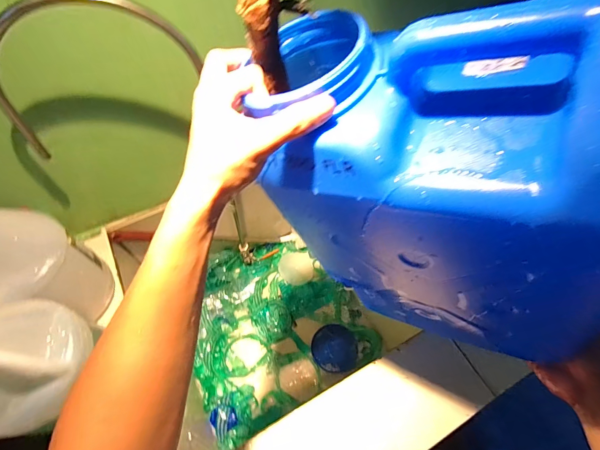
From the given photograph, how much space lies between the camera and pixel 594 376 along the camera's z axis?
0.369m

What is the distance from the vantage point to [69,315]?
42.3 cm

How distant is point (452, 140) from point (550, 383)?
0.377 metres

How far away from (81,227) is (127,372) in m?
0.536

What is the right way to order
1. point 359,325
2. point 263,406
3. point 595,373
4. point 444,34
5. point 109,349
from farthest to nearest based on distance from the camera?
point 359,325
point 263,406
point 595,373
point 109,349
point 444,34

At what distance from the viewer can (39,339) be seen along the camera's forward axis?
38.0 centimetres

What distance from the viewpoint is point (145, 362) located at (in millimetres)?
220

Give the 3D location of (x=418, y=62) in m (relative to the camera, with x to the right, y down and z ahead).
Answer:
(0.078, -0.106, 0.213)

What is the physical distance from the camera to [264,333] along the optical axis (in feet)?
3.036

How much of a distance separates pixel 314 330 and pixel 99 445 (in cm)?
77.2

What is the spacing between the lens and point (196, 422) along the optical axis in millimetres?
781

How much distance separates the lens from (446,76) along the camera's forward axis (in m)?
0.266

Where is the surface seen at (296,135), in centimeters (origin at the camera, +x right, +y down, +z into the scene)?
(-0.3, -6.4, 23.2)

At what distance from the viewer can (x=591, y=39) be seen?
16.0 cm

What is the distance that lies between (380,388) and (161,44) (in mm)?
619

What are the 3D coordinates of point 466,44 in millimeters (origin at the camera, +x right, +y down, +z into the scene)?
(99, -108, 194)

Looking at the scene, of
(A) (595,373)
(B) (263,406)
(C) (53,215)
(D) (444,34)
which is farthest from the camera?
(B) (263,406)

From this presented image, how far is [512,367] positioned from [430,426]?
0.176 meters

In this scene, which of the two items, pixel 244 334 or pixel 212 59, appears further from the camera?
pixel 244 334

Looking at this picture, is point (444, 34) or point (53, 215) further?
point (53, 215)

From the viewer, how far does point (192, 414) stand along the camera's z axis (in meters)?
0.788

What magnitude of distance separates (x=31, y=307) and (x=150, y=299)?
0.271 m

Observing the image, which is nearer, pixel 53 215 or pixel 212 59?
pixel 212 59
